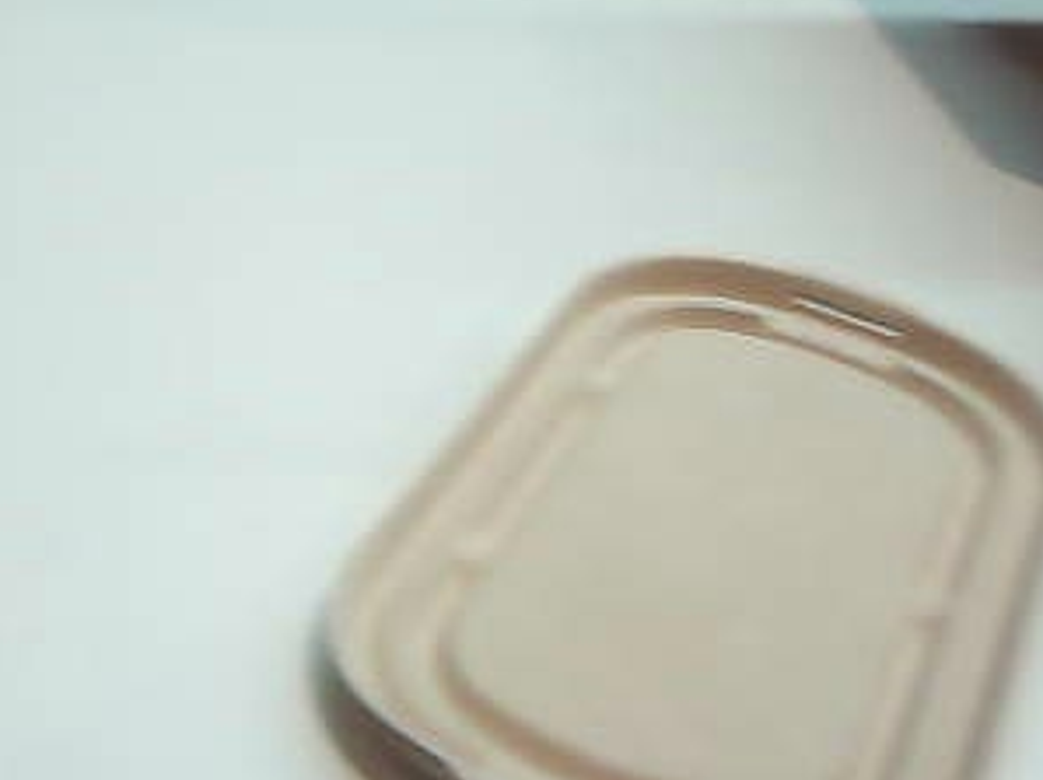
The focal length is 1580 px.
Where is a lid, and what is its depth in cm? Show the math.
Pixel: (694, 603)
Endpoints: (432, 475), (1000, 664)
Apparent size = √((1000 − 432)² + (664 − 475)²) = 599 px
True size ≈ 12.1 cm
Distance = focal length × true size / apparent size = 1580 × 12.1 / 599 = 31.9 cm
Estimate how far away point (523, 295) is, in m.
0.44
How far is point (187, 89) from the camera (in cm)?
54.5
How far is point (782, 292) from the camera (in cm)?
42.3
